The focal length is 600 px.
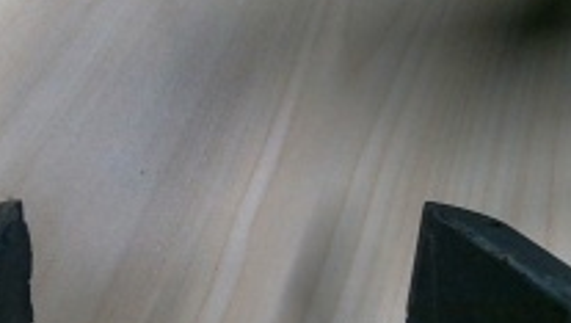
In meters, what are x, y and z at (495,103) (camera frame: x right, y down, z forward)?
(0.057, -0.016, 0.184)

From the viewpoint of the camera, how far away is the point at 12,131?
0.157 metres

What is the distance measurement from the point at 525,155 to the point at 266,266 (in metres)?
0.078

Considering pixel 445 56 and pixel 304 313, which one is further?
pixel 445 56

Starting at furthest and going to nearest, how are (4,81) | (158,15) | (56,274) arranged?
(158,15) → (4,81) → (56,274)

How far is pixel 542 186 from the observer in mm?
171

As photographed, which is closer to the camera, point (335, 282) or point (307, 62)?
point (335, 282)

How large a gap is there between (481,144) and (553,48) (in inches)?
1.75

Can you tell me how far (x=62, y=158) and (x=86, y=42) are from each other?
41 millimetres

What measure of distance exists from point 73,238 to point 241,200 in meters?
0.044

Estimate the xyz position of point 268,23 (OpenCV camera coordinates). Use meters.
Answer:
(-0.006, -0.042, 0.189)

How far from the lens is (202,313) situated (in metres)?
0.139

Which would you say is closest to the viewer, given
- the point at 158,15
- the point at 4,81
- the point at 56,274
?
the point at 56,274

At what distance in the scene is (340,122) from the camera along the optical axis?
173 millimetres

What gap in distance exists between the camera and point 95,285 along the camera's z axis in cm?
13.8

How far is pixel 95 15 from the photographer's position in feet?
0.598

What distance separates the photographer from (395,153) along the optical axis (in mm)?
170

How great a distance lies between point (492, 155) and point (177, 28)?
9.6cm

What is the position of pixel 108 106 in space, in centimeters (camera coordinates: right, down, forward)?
(-5.0, -1.6, 16.5)

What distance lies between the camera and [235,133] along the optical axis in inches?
6.54

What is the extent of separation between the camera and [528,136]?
0.179 meters

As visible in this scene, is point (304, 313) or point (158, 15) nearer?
point (304, 313)

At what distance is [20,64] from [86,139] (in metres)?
0.034
